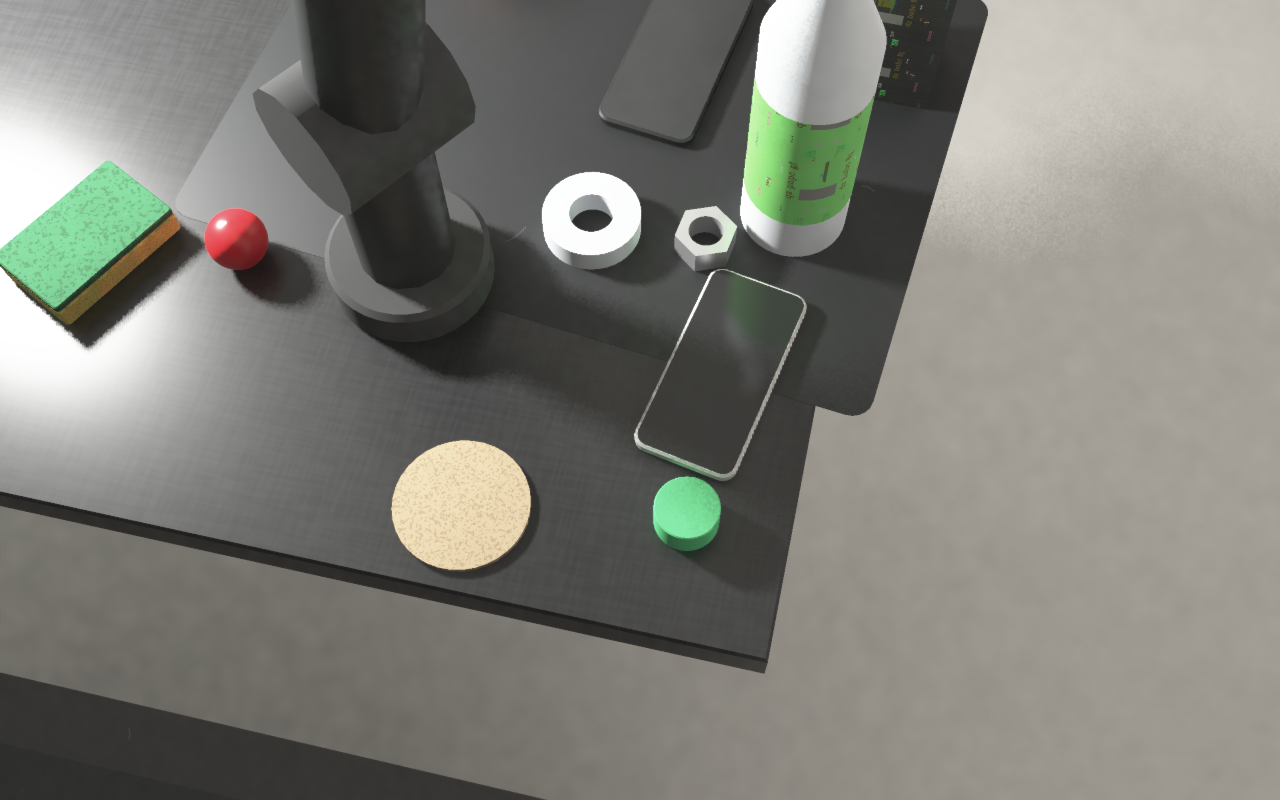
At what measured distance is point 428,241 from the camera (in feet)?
2.861

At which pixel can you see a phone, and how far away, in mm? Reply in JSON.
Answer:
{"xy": [721, 374], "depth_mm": 909}

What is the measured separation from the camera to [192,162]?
39.30 inches

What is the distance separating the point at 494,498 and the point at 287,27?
0.437m

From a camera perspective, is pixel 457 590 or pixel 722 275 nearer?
pixel 457 590

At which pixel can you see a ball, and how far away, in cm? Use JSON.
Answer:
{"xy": [236, 239], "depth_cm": 92.2}

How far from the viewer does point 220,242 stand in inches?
36.30

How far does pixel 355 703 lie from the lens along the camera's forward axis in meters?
1.570

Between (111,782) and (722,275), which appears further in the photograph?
(722,275)

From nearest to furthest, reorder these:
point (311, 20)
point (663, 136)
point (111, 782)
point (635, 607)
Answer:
point (111, 782)
point (311, 20)
point (635, 607)
point (663, 136)

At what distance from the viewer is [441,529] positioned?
0.865m

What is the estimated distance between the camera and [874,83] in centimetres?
81.7

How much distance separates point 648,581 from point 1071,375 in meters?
1.071

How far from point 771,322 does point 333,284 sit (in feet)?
0.981

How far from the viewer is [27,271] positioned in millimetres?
928

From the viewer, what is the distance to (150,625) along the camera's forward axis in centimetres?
161.3

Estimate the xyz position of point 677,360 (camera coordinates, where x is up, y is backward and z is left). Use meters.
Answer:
(0.027, -0.914, -0.025)

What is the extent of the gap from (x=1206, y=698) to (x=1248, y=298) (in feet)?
1.839

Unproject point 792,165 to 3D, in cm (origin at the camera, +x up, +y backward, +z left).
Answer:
(15.0, -86.5, -9.8)
